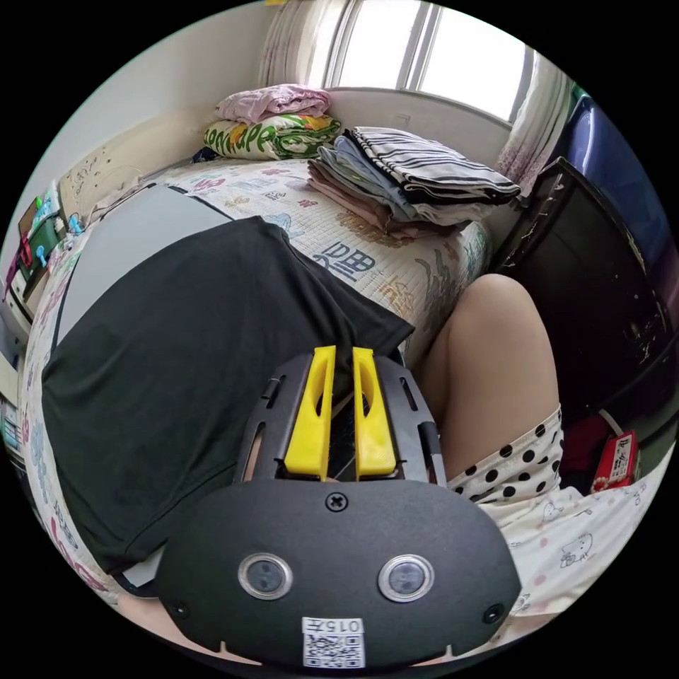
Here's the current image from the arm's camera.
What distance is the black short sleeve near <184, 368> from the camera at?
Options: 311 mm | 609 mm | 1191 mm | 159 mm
159 mm

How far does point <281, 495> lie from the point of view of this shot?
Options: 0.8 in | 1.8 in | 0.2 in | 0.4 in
1.8 in

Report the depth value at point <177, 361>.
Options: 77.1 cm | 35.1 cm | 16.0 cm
16.0 cm

